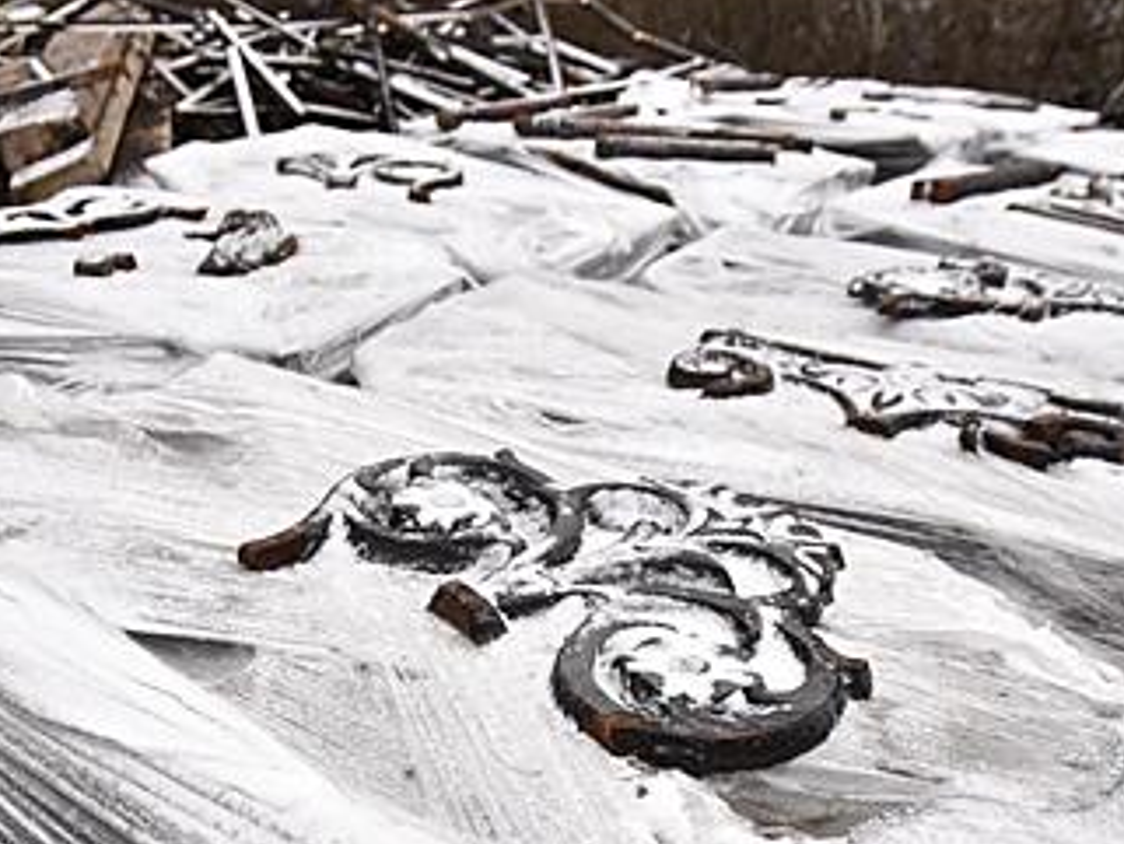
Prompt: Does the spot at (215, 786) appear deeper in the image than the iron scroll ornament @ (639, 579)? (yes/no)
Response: No

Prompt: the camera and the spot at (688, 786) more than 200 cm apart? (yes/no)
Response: No

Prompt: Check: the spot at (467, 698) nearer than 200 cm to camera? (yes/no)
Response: Yes

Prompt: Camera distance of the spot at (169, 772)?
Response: Roughly 113.9 cm

